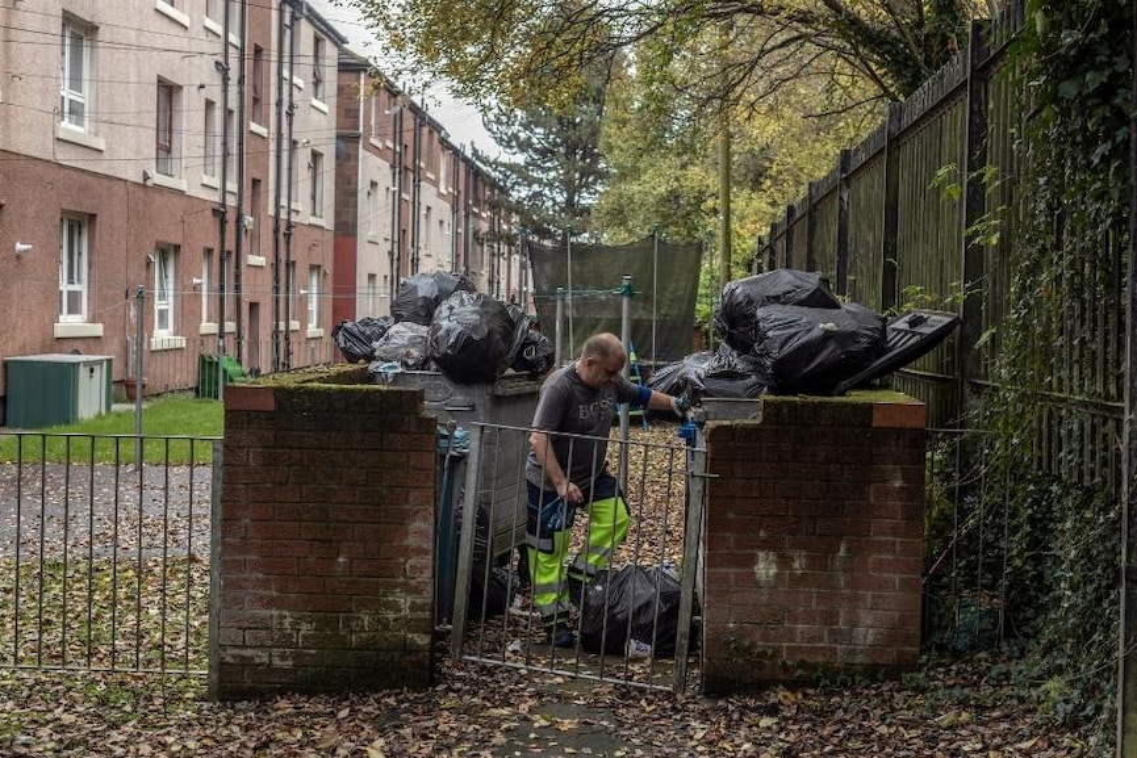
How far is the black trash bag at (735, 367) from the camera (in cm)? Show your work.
Edges: (701, 381), (768, 381)
Physical span ≈ 34.5 cm
Span in pixels = 768 - 701 = 67 px
Focal length ≈ 1370 px
Depth = focal length · physical span / span in pixels = 1370 · 34.5 / 67 = 705.4 cm
